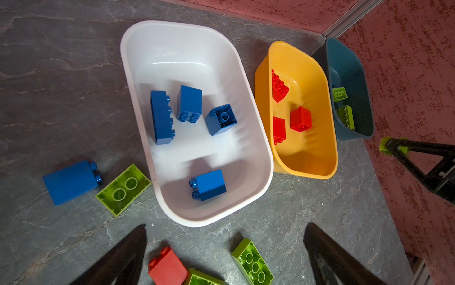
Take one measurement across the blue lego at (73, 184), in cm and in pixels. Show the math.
True size: about 3.2 cm
Edges: (67, 166), (78, 195)
Size in the image = sqrt((78 - 67)^2 + (195 - 166)^2) = 31 px
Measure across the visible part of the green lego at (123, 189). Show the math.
True size: about 3.2 cm
Edges: (114, 180), (133, 199)
Size in the image = sqrt((133 - 114)^2 + (199 - 180)^2) = 27 px
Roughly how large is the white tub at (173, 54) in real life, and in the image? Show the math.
True size: about 24.5 cm
Edges: (169, 22), (225, 215)
Size in the image = sqrt((225 - 169)^2 + (215 - 22)^2) = 201 px
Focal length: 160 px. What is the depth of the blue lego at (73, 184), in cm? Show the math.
Distance = focal length * true size / size in the image = 160 * 3.2 / 31 = 16.5 cm
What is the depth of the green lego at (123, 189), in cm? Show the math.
Distance = focal length * true size / size in the image = 160 * 3.2 / 27 = 19.0 cm
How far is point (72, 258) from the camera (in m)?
0.172
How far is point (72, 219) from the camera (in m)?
0.179
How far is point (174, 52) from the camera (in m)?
0.256
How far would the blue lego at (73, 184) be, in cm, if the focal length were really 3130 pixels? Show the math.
Distance = focal length * true size / size in the image = 3130 * 3.2 / 31 = 323.1 cm
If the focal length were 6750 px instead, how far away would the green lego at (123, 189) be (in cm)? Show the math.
Distance = focal length * true size / size in the image = 6750 * 3.2 / 27 = 800.0 cm
